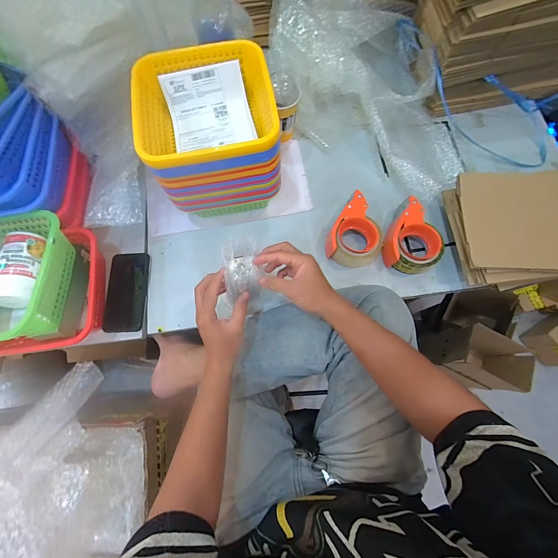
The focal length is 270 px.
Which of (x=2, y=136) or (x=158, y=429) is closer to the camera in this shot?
(x=2, y=136)

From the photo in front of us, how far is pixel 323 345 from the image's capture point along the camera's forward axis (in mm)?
472

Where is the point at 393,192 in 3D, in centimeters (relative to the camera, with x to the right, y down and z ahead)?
(26.6, -20.1, 63.8)

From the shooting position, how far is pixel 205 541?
327 mm

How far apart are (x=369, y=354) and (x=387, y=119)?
53.1 centimetres

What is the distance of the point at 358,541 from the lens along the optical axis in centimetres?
27.5

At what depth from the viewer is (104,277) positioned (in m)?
0.588

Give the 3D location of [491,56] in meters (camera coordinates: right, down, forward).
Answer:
(0.449, -0.470, 0.577)

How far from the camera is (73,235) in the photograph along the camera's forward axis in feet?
1.793

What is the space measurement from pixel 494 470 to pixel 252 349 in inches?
14.23

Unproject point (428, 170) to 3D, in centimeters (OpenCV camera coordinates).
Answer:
(33.4, -24.4, 61.1)

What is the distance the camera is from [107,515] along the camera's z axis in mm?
474

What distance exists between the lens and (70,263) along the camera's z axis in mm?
509

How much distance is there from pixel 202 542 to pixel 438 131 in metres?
0.895

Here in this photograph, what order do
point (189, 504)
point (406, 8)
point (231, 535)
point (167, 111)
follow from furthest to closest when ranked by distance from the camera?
point (406, 8) → point (167, 111) → point (231, 535) → point (189, 504)

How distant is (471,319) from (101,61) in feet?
4.020

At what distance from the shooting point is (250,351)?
1.685ft

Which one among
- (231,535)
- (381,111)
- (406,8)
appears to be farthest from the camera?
(406,8)

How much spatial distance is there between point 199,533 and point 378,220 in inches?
24.34

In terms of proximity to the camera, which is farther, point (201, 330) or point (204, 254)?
point (204, 254)

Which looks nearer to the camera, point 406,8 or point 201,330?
point 201,330

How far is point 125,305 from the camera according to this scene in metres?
0.612

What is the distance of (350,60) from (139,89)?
0.477m
